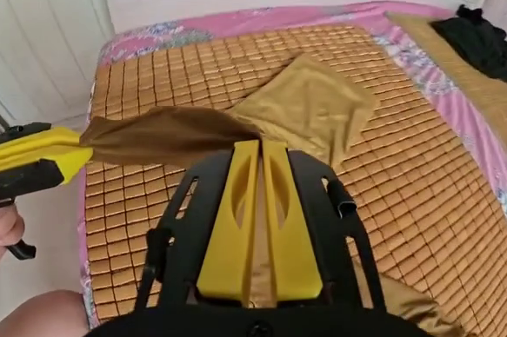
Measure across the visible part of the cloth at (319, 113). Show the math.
True size ~ 22.3 cm
Endpoints: (267, 83), (358, 137)
Size in the image = sqrt((358 - 267)**2 + (137 - 83)**2) = 106 px
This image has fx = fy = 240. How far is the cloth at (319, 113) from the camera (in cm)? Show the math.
Distance = focal length * true size / size in the image = 240 * 22.3 / 106 = 50.5 cm
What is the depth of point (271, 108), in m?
0.494
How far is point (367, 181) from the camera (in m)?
0.423
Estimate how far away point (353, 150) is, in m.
0.455
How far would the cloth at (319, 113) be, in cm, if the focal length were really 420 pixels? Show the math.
Distance = focal length * true size / size in the image = 420 * 22.3 / 106 = 88.4 cm
